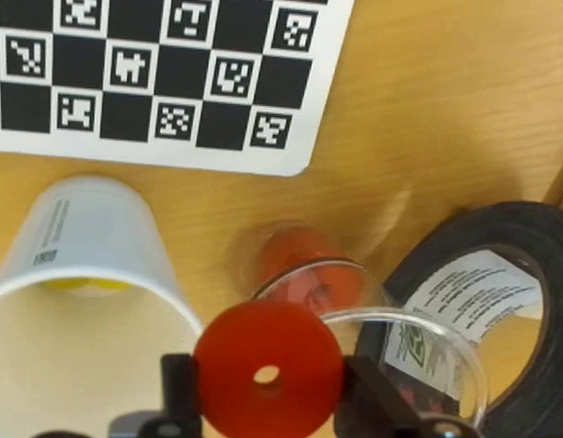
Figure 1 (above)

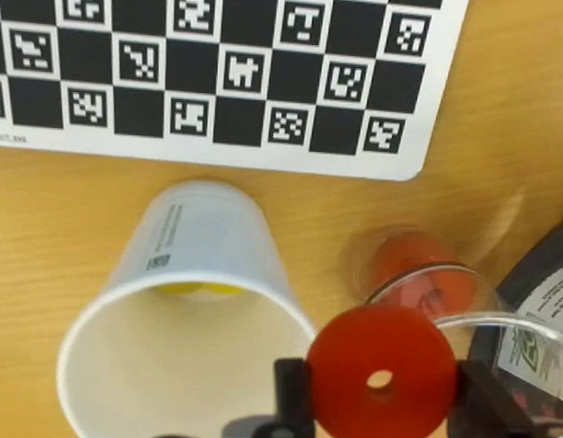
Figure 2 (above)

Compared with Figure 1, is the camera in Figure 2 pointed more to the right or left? left
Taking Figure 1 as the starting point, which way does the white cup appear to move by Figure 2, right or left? right
